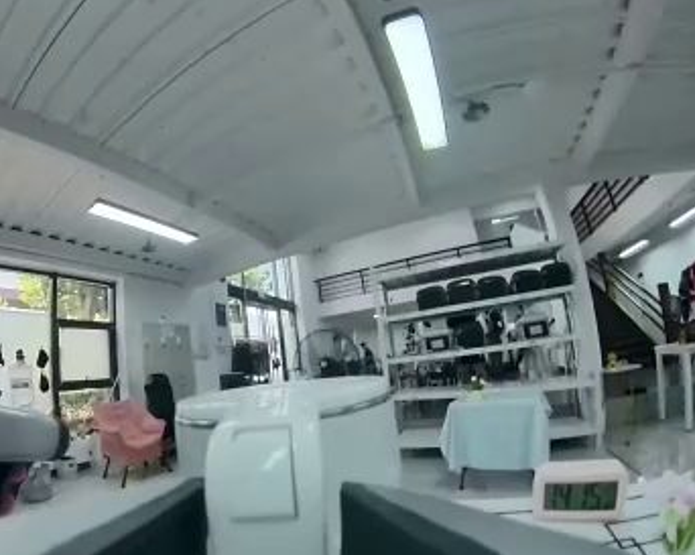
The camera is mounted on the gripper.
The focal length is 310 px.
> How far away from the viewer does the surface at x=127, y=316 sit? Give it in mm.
around 3562mm
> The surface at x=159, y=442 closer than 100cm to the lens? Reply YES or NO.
NO
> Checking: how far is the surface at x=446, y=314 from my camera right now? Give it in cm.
around 301.7cm
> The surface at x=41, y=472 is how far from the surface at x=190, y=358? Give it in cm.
around 264.2cm
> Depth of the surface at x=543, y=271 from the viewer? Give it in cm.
around 278.3cm
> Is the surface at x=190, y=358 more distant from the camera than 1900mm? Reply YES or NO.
YES
